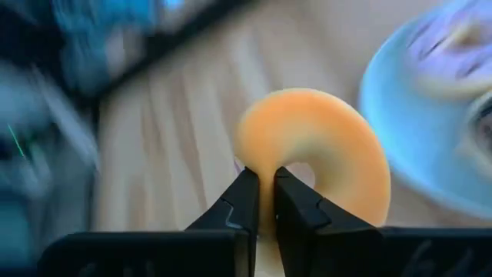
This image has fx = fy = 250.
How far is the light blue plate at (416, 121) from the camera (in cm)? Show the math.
Real span ≈ 15.5 cm
Edges: (382, 46), (473, 215)
Span in the image = sqrt((473 - 382)^2 + (215 - 46)^2) = 192 px
Distance from the camera = focal length * real span / span in the image = 250 * 15.5 / 192 = 20.2 cm
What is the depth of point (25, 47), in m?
0.35
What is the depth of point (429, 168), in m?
0.19
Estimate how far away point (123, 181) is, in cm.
32.5
